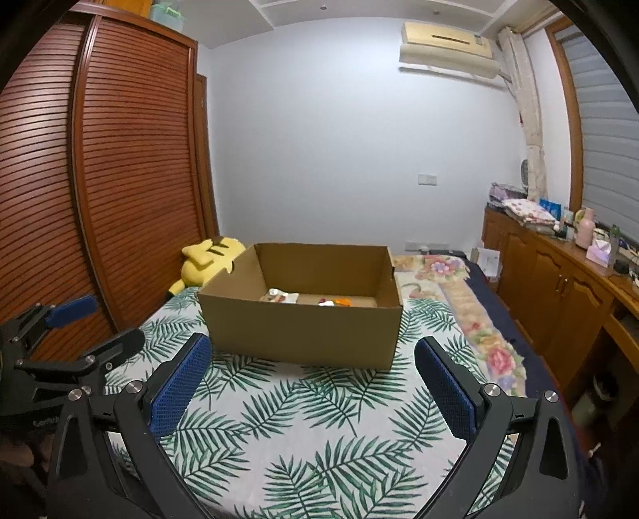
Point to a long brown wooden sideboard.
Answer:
(559, 288)

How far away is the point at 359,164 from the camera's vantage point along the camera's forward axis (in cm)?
191.1

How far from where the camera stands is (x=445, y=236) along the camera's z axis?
6.602 feet

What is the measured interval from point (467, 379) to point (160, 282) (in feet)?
3.778

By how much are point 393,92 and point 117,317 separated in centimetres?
232.7

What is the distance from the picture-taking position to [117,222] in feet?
2.293

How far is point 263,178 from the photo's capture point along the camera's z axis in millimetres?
2102

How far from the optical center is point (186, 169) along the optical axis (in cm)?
108.9

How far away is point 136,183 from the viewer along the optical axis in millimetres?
771

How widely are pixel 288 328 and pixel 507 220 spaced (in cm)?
192.5

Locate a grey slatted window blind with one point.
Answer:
(607, 151)

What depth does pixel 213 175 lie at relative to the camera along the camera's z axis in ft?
7.107

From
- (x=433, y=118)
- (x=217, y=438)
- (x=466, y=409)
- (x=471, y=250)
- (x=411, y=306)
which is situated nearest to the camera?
(x=466, y=409)

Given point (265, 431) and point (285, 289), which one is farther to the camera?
point (285, 289)

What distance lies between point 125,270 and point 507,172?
2798 mm

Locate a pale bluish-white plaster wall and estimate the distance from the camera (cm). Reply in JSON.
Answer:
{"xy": [340, 151], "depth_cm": 189.4}

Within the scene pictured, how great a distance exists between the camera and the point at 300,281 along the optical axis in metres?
0.571

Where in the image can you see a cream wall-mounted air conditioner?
[447, 43]

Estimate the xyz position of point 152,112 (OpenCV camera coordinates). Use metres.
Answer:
(-0.711, -0.674, 0.762)

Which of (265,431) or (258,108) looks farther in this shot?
(258,108)

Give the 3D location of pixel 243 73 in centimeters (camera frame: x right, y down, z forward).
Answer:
(-63.8, -176.3, 170.0)

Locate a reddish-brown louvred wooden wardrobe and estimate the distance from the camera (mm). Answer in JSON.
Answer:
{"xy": [119, 179], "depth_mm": 678}
